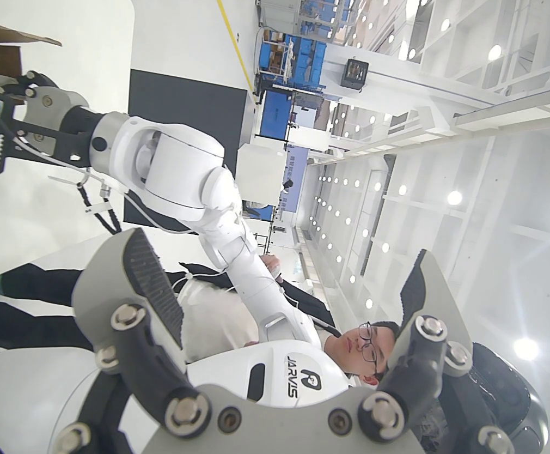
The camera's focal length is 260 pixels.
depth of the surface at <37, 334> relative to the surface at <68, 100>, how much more 56.7 centimeters farther.
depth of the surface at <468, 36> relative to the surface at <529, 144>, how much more 103.8 centimeters farther.
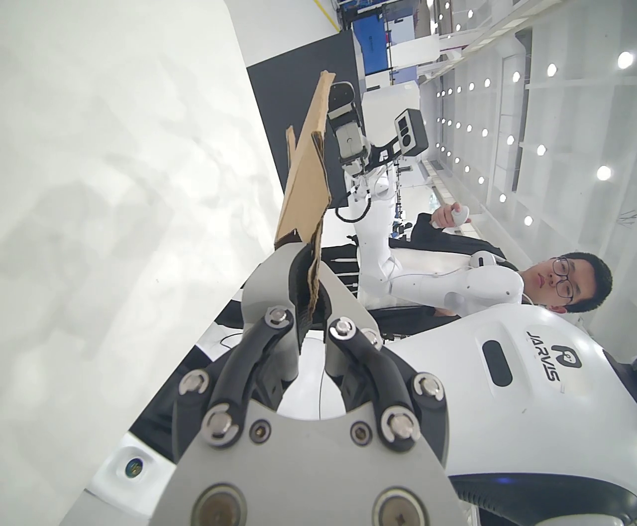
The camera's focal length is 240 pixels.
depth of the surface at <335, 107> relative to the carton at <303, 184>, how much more 25.6 centimeters farther.
